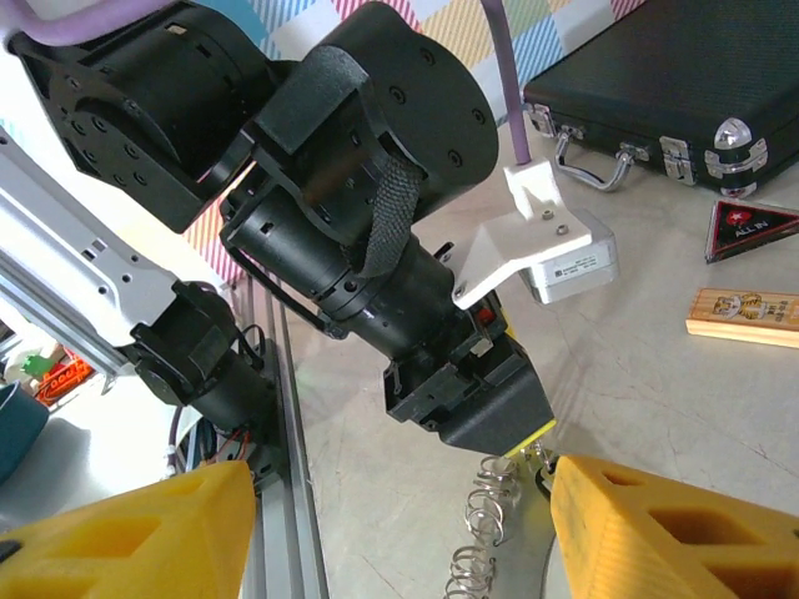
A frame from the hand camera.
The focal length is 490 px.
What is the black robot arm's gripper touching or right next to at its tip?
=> A coiled metal spring
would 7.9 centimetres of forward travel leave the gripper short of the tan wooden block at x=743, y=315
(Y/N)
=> Y
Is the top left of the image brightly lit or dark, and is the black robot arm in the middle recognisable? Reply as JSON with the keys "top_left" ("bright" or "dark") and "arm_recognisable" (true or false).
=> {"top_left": "bright", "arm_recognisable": true}
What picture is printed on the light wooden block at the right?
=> It has a cartoon tiger printed on it.
